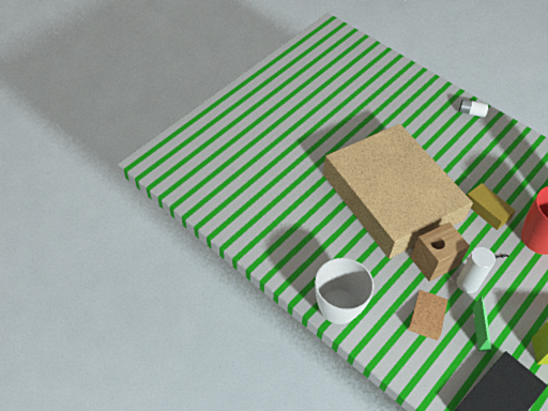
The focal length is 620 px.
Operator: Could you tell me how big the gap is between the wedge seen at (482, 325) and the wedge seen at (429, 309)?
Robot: 1.6 in
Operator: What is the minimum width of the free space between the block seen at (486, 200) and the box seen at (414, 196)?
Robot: 1.0 in
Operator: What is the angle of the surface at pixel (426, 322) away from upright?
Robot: 75 deg
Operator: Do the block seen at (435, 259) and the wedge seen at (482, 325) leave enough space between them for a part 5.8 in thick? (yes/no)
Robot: No
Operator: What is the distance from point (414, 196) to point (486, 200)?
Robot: 5.4 in
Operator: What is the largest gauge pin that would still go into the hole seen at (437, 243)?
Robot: 0.9 in
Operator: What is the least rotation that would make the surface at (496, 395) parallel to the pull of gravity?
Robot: 90 deg
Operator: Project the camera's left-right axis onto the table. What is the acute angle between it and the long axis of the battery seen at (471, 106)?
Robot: 14 deg
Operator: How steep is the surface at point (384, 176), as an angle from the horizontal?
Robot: 0 deg
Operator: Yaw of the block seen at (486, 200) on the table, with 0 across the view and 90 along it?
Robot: 51 deg
